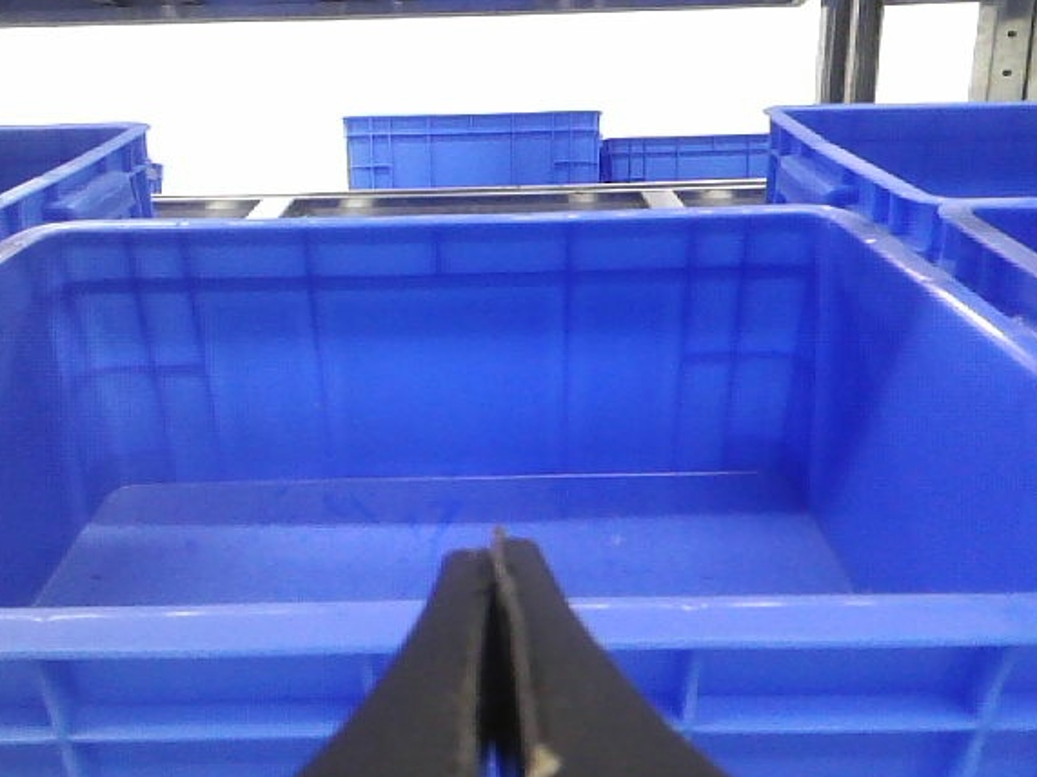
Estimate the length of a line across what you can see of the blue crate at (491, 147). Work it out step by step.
Real span ≈ 41.8 cm
Edge pixels: (348, 153), (598, 147)
Span in the image = √((598 − 348)² + (153 − 147)²) = 250 px
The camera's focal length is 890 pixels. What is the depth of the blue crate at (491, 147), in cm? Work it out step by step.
Distance = focal length × real span / span in the image = 890 × 41.8 / 250 = 148.8 cm
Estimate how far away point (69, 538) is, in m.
0.479
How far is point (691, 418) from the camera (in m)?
0.516
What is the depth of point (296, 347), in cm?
49.7
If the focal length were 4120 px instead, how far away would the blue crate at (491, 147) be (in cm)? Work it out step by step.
Distance = focal length × real span / span in the image = 4120 × 41.8 / 250 = 688.9 cm
